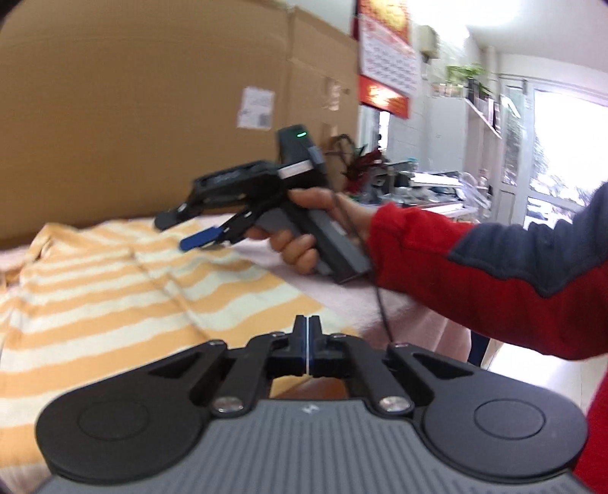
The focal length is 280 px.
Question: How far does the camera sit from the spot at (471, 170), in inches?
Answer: From the lens, the spot at (471, 170) is about 47.9 in away.

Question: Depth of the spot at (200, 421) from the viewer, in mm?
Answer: The range from the camera to the spot at (200, 421) is 53 mm.

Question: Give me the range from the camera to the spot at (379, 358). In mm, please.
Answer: The spot at (379, 358) is at a depth of 87 mm.

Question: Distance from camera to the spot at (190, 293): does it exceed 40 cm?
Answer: nope

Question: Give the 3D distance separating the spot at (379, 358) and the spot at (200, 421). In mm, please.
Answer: The direct distance between the spot at (379, 358) and the spot at (200, 421) works out to 59 mm.

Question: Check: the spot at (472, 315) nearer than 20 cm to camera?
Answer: nope

